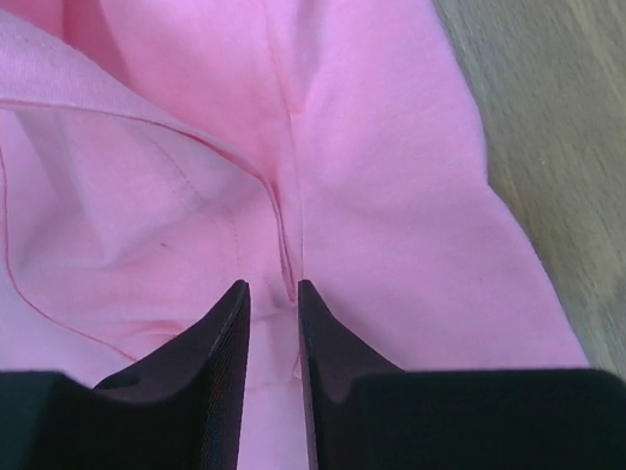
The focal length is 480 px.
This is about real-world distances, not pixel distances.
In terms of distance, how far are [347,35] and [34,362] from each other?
0.640ft

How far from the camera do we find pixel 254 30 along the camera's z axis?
0.170 m

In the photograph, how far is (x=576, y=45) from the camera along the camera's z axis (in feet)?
0.506

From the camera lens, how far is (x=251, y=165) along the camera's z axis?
0.173 m

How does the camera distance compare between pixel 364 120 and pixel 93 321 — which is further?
pixel 93 321

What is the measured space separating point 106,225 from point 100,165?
2.3 cm

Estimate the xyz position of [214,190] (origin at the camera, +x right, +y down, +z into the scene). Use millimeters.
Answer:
(-37, -17, 176)

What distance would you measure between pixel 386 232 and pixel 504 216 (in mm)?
39

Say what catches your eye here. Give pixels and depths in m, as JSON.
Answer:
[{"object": "shirt", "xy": [359, 130], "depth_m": 0.164}]

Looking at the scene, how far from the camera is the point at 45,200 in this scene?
198 millimetres

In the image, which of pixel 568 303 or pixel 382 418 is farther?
pixel 568 303

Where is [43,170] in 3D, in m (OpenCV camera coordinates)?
(-0.116, -0.028, 0.198)

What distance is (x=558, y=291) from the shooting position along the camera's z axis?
0.164 meters

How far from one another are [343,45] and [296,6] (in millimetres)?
21

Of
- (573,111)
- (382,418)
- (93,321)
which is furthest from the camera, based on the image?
(93,321)

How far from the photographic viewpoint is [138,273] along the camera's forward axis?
0.620 feet

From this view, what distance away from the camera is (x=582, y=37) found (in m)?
0.154

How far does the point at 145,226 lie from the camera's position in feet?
0.582
